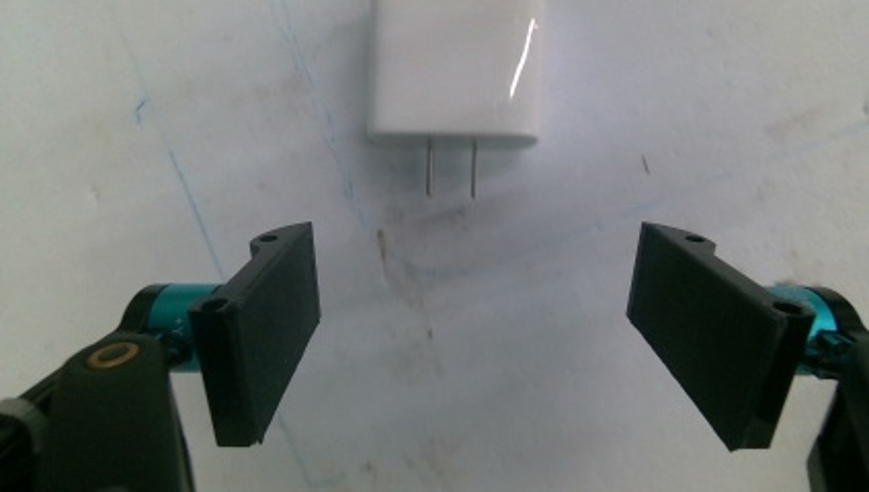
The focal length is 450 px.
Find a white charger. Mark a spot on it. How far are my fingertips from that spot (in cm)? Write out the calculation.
Where the fingertips would meet: at (472, 275), depth ≈ 11.4 cm
White charger: at (458, 62), depth ≈ 12.5 cm
Ahead = object depth - fingertip depth = 12.5 - 11.4 = 1.1 cm
Right of the fingertips ≈ -0.3 cm
Down from the fingertips ≈ -5.9 cm
Straight-line distance = √(ahead² + right² + down²) = √(1.1² + (-0.3)² + (-5.9)²) = 6.0 cm
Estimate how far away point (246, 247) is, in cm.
15.1
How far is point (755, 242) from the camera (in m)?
0.137
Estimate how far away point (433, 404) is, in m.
0.150
